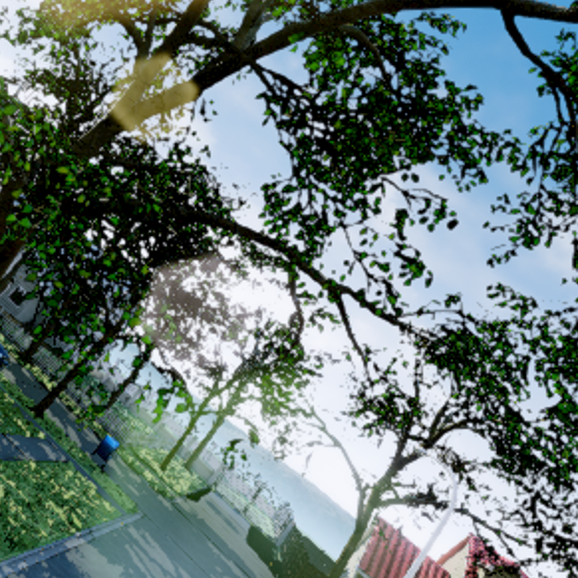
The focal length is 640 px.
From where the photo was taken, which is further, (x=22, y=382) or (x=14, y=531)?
(x=22, y=382)

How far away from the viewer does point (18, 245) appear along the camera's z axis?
8.74 m

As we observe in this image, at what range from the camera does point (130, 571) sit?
19.1 meters

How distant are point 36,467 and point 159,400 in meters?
16.6

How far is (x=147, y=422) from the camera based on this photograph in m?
60.3

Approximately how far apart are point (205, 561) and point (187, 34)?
25.5 metres

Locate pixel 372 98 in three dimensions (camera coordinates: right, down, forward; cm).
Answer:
(98, -240, 791)

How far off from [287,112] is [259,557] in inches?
1567

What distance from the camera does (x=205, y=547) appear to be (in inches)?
1253

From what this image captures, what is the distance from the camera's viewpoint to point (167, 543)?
85.6 feet

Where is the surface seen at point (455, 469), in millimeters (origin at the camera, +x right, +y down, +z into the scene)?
(8675, 9554, 39754)

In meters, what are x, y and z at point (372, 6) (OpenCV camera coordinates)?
(1.03, -3.65, 8.02)

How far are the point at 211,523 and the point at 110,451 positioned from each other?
1463cm

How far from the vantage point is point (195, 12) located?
8.17 m

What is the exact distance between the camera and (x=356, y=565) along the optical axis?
46188mm

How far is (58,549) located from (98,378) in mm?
46880

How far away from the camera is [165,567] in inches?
895

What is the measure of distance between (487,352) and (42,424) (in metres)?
20.5

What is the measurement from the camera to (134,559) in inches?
806
